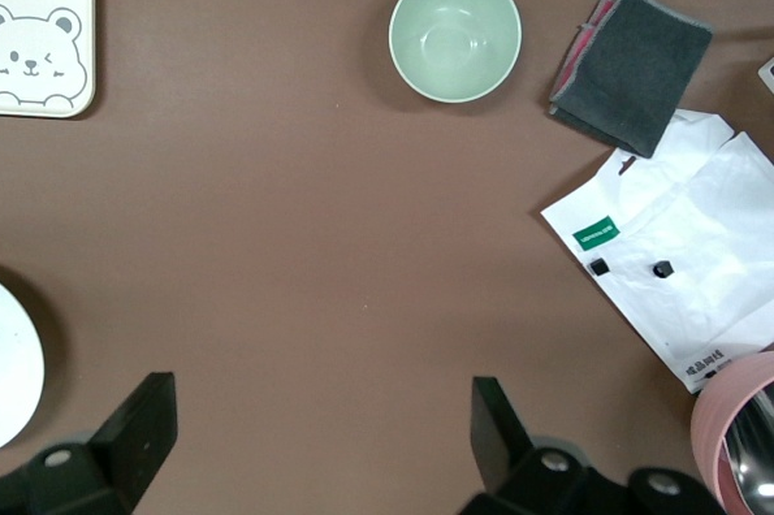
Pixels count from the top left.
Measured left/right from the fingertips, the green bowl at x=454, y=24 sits 4.2in to the right.
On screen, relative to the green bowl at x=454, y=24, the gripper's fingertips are lower.
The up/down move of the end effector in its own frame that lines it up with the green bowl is 7.8in up.
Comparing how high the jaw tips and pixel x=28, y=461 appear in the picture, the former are higher.
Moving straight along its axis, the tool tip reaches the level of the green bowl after 14.0in.
